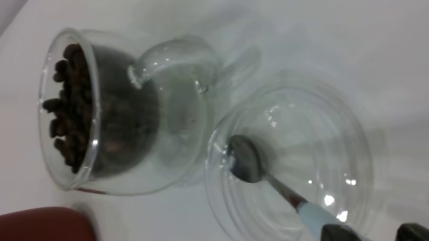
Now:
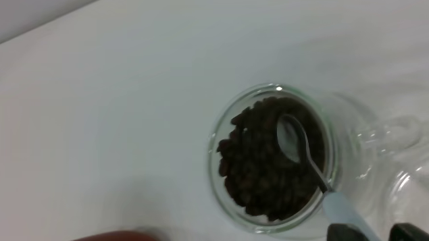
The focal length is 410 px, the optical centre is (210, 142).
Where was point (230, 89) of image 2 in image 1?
hidden
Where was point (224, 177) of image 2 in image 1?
[54, 139]
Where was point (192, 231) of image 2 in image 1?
[105, 202]
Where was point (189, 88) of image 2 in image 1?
hidden
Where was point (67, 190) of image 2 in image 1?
[31, 177]
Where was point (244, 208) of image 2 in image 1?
[71, 167]
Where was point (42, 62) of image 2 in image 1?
[11, 60]
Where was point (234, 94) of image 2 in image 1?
hidden
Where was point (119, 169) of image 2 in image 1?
hidden
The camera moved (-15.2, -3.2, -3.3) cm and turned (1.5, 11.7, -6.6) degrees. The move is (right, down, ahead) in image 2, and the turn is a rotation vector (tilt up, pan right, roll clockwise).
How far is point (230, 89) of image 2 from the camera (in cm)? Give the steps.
In image 1: hidden, so can't triangulate
Estimated depth ~ 35.6 cm
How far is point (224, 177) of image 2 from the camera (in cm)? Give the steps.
In image 1: (54, 139)
Lens distortion: small
With the camera's turn undone = (54, 139) rotated by (-1.5, -11.7, 6.6) degrees = (-50, 125)
Parallax in x = -50 - 224 = -274 px
Pixels from centre = -50 - 210 = -260 px
Depth = (focal length * move right - pixels from centre * move ahead) / parallax = (410 * (-15.2) - (-260) * (-3.3)) / (-274) = (-6232 - 858) / (-274) = -7090 / (-274) = 25.9 cm
